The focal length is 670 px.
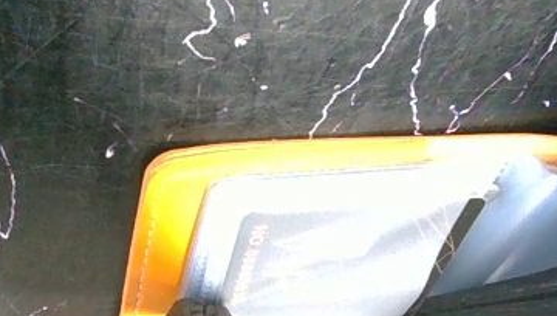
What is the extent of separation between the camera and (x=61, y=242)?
0.408ft

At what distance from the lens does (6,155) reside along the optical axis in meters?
0.105

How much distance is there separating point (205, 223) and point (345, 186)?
0.094 feet

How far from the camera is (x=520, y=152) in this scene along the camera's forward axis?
149mm

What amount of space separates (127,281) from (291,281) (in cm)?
3.6

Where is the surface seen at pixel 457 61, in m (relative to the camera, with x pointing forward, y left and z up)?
(0.128, -0.032, 0.017)

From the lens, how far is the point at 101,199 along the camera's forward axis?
0.394ft

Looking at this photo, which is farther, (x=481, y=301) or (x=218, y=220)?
(x=481, y=301)

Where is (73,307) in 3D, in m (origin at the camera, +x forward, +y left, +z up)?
(0.141, 0.045, -0.033)

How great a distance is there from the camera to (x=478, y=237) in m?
0.160

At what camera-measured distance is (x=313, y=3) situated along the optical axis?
107 mm

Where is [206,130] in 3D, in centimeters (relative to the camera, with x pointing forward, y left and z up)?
(11.7, 1.3, 0.5)

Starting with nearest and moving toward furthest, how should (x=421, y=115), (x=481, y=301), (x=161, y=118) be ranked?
(x=161, y=118), (x=421, y=115), (x=481, y=301)

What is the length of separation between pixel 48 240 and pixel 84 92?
0.036 meters

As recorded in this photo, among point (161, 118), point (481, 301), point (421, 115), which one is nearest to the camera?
point (161, 118)

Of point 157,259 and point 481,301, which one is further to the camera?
point 481,301

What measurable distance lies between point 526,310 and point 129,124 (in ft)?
0.323

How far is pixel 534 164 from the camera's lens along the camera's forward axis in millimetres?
152

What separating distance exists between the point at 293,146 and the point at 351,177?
14 millimetres

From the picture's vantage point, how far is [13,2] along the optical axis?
88 millimetres

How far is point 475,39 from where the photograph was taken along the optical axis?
12.5 centimetres

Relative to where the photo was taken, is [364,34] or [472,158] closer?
[364,34]

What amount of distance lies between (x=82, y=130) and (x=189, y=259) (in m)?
0.038
